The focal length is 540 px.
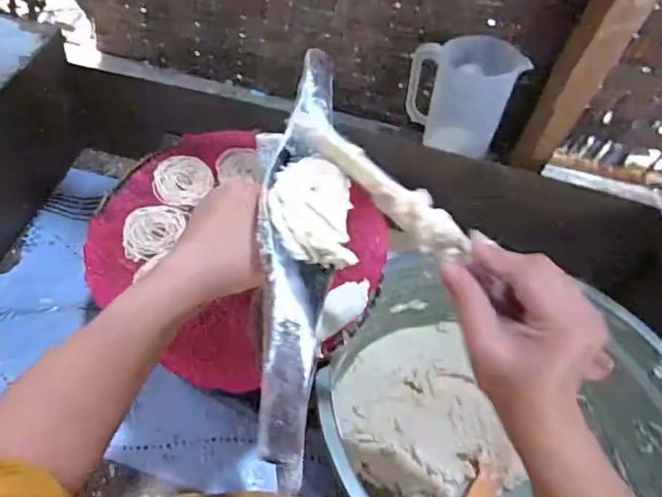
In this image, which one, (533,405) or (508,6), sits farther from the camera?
(508,6)

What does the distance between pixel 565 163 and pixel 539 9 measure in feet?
0.98

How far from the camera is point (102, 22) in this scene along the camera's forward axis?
939 millimetres

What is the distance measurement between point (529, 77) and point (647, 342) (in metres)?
0.42

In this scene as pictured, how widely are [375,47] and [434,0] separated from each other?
0.11m

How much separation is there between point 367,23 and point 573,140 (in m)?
0.40

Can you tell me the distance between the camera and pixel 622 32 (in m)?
0.72

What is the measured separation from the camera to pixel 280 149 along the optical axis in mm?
342

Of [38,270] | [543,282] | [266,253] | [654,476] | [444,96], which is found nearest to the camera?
[266,253]

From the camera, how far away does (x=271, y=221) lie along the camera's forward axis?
304 millimetres

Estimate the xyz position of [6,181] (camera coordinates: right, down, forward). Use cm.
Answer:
(-49.4, -10.2, 75.0)

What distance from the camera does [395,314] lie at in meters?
0.73

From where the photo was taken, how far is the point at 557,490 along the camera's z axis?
0.36m

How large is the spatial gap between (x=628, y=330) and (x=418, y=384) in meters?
0.25

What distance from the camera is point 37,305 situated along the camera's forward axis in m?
0.73

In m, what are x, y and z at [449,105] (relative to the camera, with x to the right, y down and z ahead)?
(0.178, -0.223, 0.879)

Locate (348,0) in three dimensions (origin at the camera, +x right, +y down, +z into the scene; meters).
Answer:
(0.023, -0.380, 0.831)

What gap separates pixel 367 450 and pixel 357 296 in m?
0.25

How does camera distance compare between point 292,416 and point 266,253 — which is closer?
point 292,416

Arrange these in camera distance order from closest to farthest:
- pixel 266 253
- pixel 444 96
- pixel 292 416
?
1. pixel 292 416
2. pixel 266 253
3. pixel 444 96

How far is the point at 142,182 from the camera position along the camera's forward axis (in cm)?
63.4

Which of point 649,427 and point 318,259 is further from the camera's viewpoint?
point 649,427

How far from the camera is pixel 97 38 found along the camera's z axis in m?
0.97
